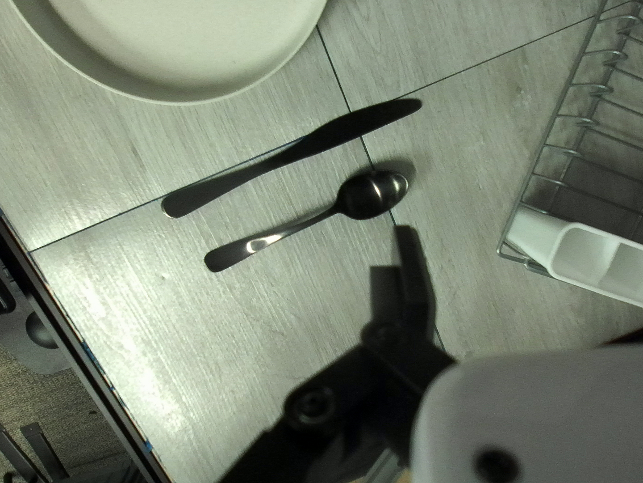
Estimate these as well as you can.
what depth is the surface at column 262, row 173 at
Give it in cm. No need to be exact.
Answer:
Maybe 42 cm.
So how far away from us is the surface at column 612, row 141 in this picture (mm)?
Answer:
It's 417 mm away.
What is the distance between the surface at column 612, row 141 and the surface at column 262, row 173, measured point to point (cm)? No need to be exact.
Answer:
roughly 32 cm
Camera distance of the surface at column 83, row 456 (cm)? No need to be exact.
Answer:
Close to 148 cm.
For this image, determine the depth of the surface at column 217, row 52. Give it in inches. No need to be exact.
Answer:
I'd estimate 16 in.
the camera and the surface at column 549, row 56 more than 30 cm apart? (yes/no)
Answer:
Yes
